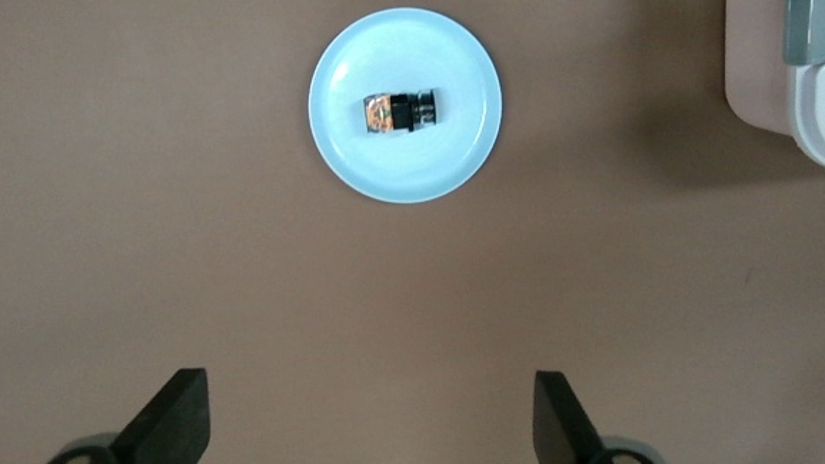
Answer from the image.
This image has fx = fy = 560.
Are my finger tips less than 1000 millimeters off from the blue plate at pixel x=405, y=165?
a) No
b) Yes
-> b) Yes
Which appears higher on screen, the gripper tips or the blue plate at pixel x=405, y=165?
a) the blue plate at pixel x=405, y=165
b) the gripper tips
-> a) the blue plate at pixel x=405, y=165
